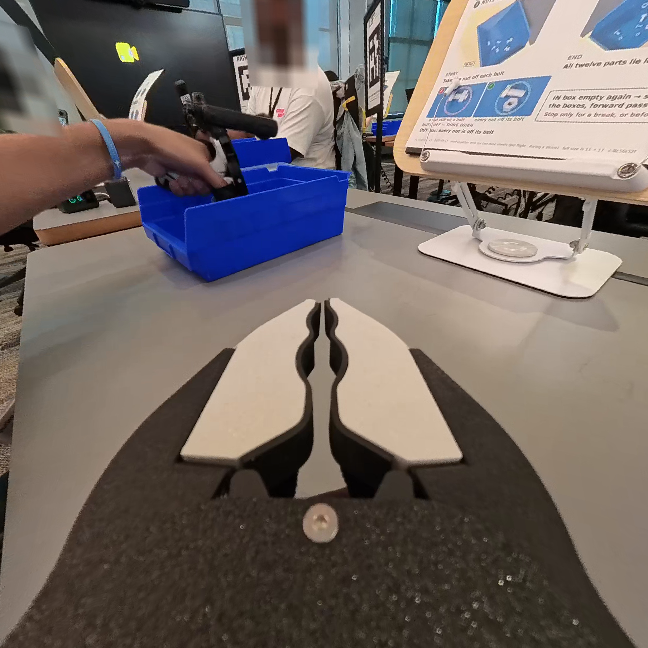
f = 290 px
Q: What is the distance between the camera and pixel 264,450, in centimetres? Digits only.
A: 6.5
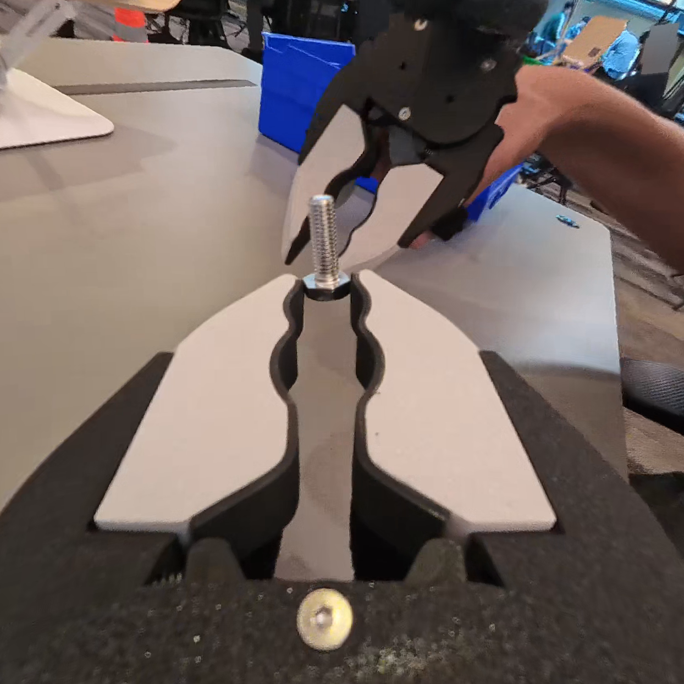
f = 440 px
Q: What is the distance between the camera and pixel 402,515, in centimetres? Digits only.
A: 7.1
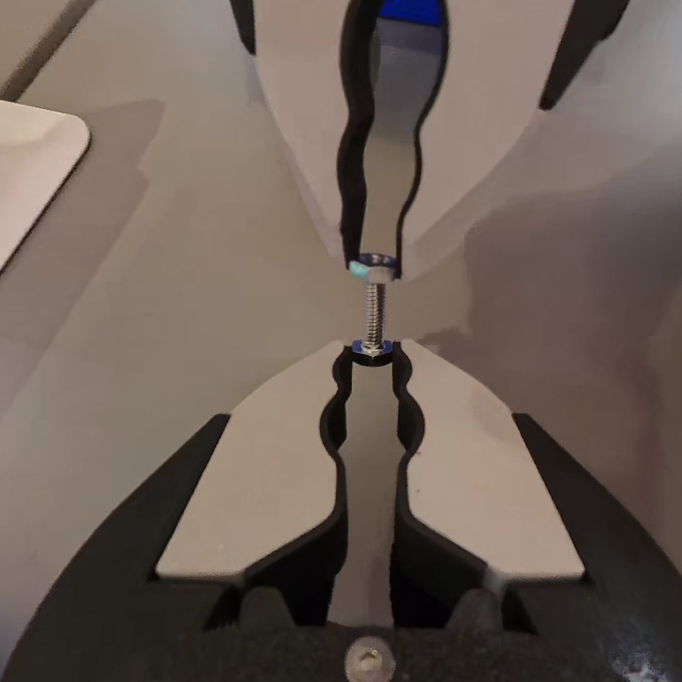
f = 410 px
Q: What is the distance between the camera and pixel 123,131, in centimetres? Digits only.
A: 34.4
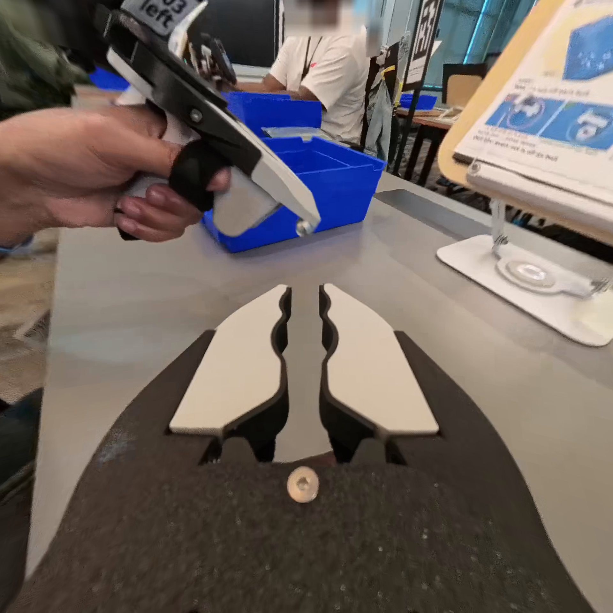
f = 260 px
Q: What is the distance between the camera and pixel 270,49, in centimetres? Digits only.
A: 321.2
